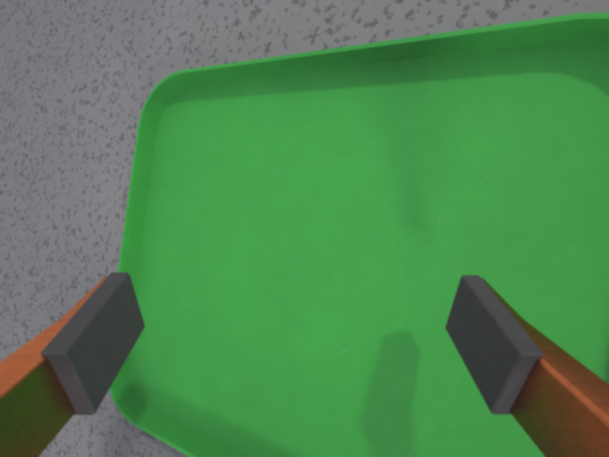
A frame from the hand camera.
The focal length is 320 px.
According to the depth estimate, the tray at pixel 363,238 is 154 millimetres from the camera.
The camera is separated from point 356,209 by 156 millimetres.
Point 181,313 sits 200 millimetres from the camera.
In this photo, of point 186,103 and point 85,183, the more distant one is point 85,183.
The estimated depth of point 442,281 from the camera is 138 millimetres.
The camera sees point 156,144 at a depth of 220 millimetres.
